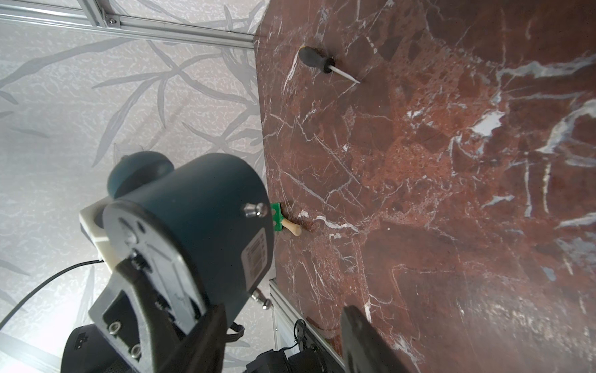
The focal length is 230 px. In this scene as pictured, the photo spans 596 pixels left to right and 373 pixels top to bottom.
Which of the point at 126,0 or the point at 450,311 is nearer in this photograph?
the point at 450,311

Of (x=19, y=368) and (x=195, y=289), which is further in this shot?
(x=19, y=368)

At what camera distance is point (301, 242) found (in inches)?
20.07

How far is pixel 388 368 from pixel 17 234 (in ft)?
2.617

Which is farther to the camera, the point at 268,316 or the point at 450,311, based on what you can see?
the point at 268,316

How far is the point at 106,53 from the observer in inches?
21.60

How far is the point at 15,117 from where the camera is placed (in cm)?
47.3

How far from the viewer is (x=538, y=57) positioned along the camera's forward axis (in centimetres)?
16.4

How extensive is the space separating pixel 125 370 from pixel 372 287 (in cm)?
29.4

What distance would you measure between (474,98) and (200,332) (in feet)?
0.802

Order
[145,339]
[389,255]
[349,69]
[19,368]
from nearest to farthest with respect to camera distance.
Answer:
[145,339]
[389,255]
[349,69]
[19,368]

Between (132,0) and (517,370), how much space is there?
0.845 meters

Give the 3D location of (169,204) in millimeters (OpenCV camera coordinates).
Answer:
(-49, 6, 82)

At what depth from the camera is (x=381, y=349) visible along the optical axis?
0.070 meters

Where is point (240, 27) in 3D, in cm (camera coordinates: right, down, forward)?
(-17.1, -43.9, 65.2)

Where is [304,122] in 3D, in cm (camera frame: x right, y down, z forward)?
(1.1, -11.8, 44.5)

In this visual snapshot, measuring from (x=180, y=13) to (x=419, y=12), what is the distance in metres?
0.605

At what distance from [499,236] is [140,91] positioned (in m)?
0.766

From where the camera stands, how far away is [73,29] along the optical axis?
51.6 cm

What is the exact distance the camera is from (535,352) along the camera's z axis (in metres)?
0.182

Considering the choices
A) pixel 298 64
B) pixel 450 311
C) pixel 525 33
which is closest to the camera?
pixel 525 33

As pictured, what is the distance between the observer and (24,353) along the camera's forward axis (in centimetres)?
48.6

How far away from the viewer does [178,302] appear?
102mm
